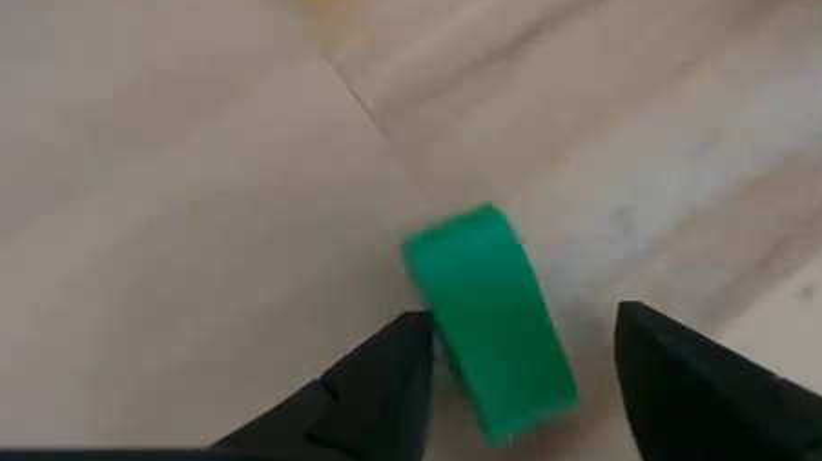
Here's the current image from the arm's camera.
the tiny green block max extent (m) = 0.037
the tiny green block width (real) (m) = 0.018
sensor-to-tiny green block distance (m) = 0.095
